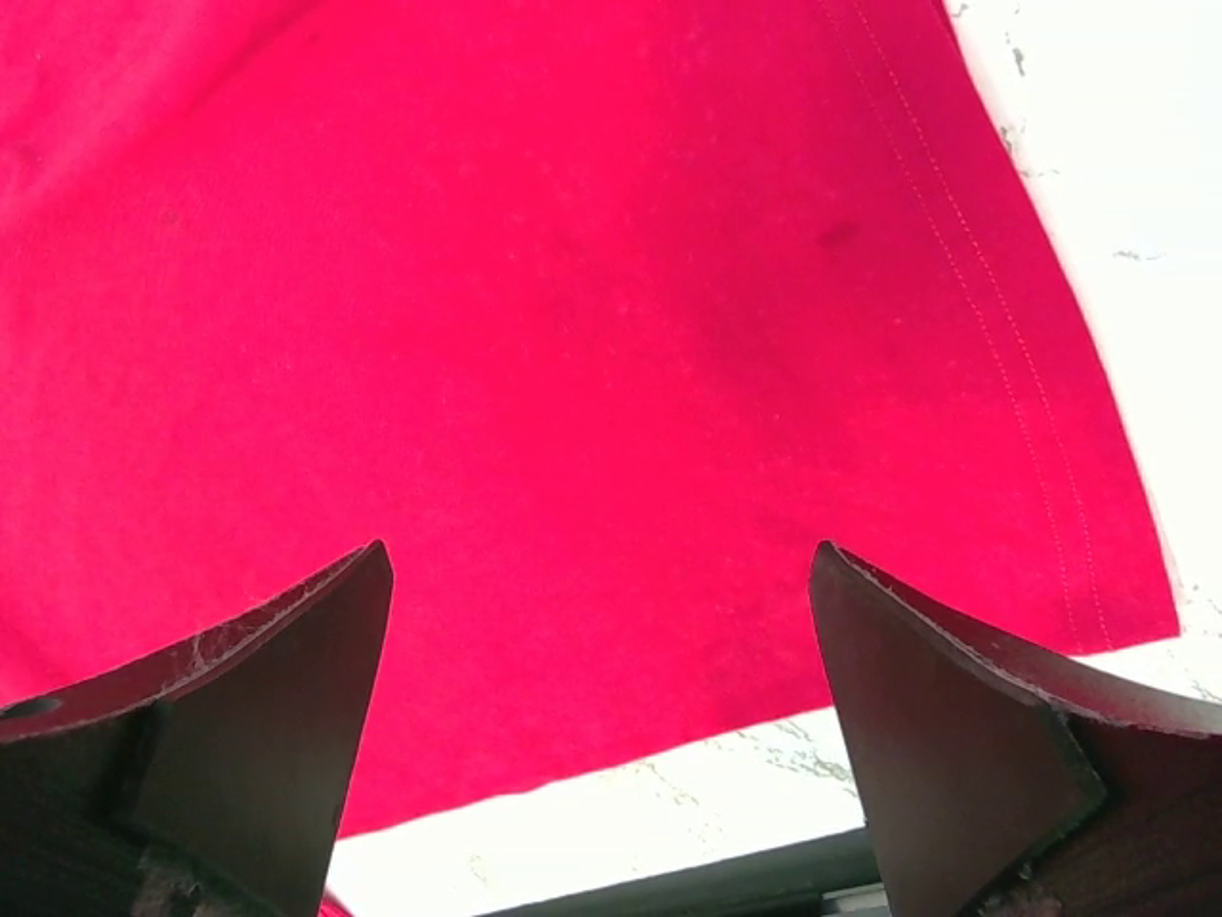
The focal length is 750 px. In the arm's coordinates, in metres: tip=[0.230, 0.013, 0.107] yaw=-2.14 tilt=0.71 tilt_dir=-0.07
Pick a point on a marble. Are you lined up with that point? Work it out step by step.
Marble: pixel (1100, 90)
Spot straight below the gripper: (715, 454)
Error right in the image ≈ 0.090 m
Error up in the image ≈ 0.098 m
Image right, in the arm's axes = (cos(yaw), sin(yaw)) = (cos(-2.14), sin(-2.14)) = (-0.539, -0.842)
Image up, in the arm's axes = (-sin(yaw), cos(yaw)) = (0.842, -0.539)
Move = error right · image right + error up · image up = 0.090 · (-0.539, -0.842) + 0.098 · (0.842, -0.539) = (0.034, -0.129) m
Target = tip + move = (0.230, 0.013) + (0.034, -0.129) = (0.264, -0.116) m
Length of the move = √(0.034² + (-0.129)²) = 0.133 m
Lined up (within 0.02 m)? 0.133 ≥ 0.02, so no
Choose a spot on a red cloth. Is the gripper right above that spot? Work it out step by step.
Red cloth: pixel (600, 306)
Spot straight below the gripper: (715, 454)
Error right in the image ≈ -0.038 m
Error up in the image ≈ 0.045 m
Image right, in the arm's axes = (cos(yaw), sin(yaw)) = (cos(-2.14), sin(-2.14)) = (-0.539, -0.842)
Image up, in the arm's axes = (-sin(yaw), cos(yaw)) = (0.842, -0.539)
Move = error right · image right + error up · image up = -0.038 · (-0.539, -0.842) + 0.045 · (0.842, -0.539) = (0.058, 0.008) m
Target = tip + move = (0.230, 0.013) + (0.058, 0.008) = (0.288, 0.021) m
Length of the move = √(0.058² + 0.008²) = 0.059 m
Lined up (within 0.02 m)? 0.059 ≥ 0.02, so no
